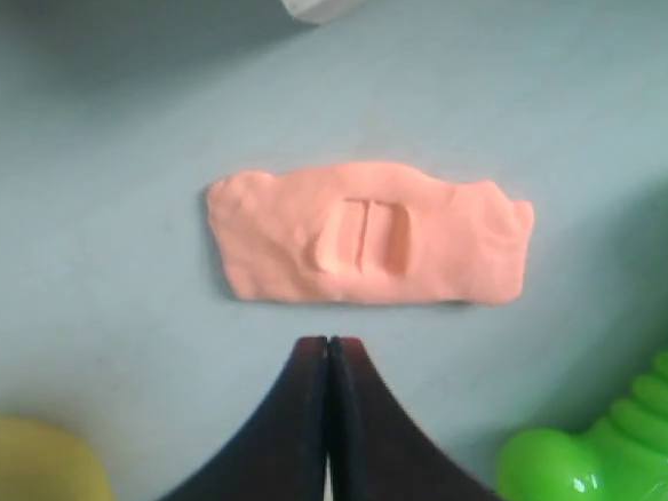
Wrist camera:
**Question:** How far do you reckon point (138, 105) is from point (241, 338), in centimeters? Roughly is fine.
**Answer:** Roughly 8 centimeters

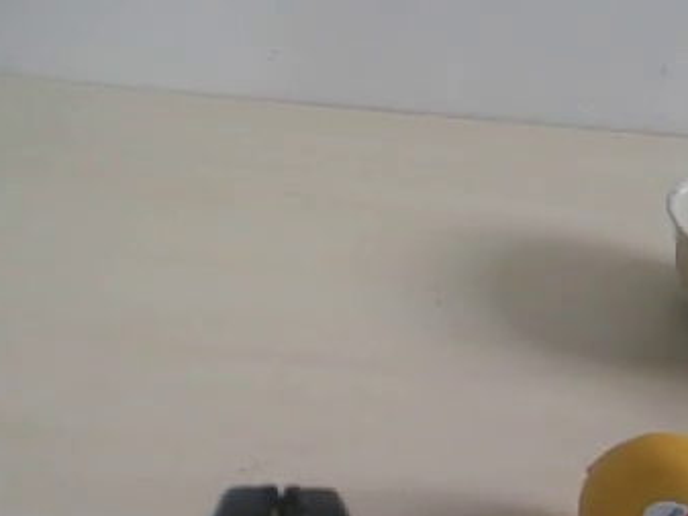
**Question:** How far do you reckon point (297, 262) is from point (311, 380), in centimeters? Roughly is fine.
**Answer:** Roughly 10 centimeters

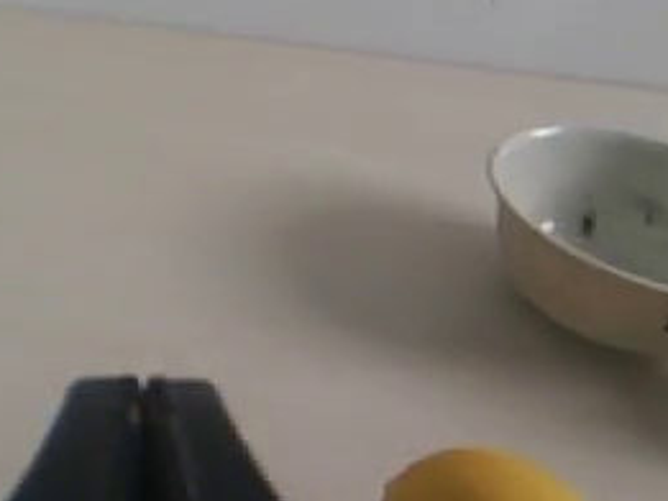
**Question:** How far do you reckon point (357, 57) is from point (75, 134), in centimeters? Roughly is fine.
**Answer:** Roughly 20 centimeters

